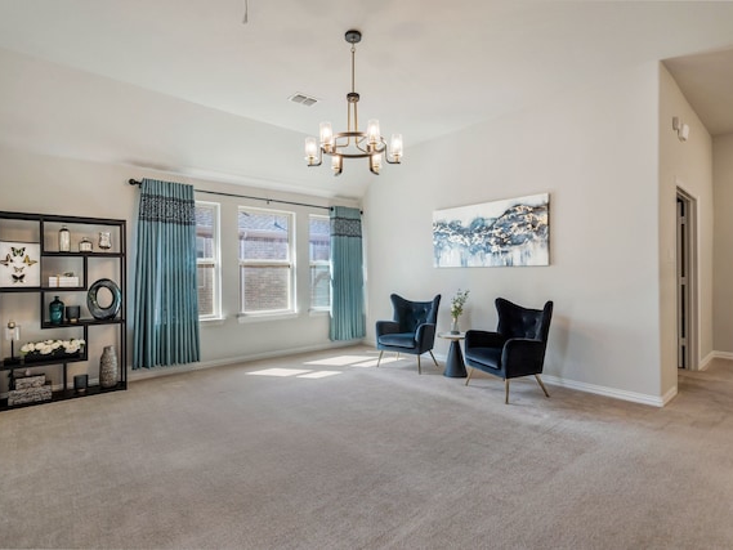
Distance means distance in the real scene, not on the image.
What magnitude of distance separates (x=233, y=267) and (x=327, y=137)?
10.2 feet

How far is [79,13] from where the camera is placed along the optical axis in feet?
9.24

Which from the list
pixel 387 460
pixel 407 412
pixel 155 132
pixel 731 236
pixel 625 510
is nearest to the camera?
pixel 625 510

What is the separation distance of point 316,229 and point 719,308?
5.86 m

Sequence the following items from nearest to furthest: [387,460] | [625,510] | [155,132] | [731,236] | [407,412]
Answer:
[625,510], [387,460], [407,412], [155,132], [731,236]

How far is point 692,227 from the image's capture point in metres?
5.09

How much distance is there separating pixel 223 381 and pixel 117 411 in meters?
1.18

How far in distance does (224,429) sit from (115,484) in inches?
37.0

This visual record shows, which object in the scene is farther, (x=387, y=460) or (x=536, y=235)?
(x=536, y=235)

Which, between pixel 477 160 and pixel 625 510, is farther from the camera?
pixel 477 160

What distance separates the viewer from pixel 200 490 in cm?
234

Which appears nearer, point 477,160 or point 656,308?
point 656,308

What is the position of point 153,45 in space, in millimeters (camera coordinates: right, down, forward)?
(-1700, -1831, 3234)

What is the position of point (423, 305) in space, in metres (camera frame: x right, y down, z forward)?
(0.77, 0.42, 5.63)

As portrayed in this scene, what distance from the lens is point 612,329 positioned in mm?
4084

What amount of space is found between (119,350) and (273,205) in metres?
2.79

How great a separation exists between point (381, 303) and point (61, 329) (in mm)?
4203

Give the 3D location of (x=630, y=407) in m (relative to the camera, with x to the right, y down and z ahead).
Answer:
(2.38, 1.20, 3.75)

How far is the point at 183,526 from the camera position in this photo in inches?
78.8

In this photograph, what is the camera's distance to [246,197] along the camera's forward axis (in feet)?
18.9

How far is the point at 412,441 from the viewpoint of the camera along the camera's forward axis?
304cm

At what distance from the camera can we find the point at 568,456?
9.10 ft

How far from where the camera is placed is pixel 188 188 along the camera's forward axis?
5.11 m
